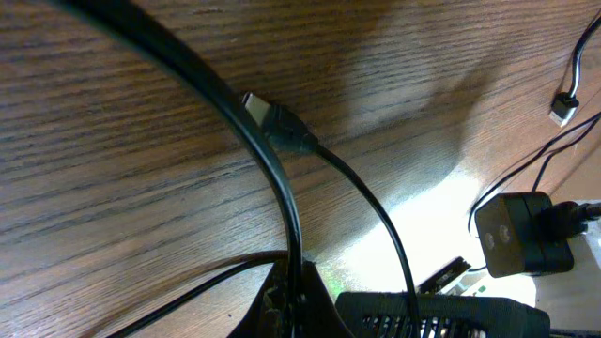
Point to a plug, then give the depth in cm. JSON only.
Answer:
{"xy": [272, 118], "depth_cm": 8.3}

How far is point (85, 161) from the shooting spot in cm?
6.5

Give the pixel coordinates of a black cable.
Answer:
(254, 141)

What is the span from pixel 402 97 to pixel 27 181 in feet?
0.365

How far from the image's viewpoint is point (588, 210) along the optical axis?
0.471ft

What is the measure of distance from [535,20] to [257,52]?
5.28 inches

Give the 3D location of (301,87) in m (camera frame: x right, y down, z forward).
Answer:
(0.000, -0.023, 0.085)

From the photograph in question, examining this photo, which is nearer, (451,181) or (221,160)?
(221,160)

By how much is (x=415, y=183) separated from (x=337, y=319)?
0.128 m

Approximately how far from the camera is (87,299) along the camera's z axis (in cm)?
9.0

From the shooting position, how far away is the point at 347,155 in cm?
11.8

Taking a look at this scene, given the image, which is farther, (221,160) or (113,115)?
(221,160)

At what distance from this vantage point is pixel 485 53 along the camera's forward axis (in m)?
0.127

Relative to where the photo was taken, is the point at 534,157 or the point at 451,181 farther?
the point at 534,157

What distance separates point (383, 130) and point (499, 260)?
122 millimetres

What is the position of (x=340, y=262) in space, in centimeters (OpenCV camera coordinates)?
(2.4, 5.7, 18.6)

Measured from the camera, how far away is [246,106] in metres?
0.077

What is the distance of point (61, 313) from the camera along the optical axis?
0.288 feet

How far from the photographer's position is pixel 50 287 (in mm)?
80
